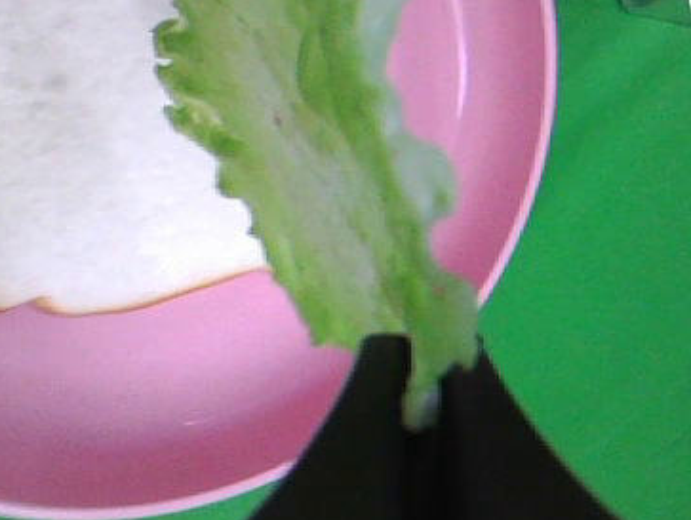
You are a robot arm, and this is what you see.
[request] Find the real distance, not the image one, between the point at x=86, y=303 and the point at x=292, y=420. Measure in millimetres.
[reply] They're about 66 mm apart.
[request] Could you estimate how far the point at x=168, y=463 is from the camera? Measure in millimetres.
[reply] Depth: 255 mm.
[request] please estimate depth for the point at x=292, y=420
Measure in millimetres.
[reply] 266 mm from the camera.
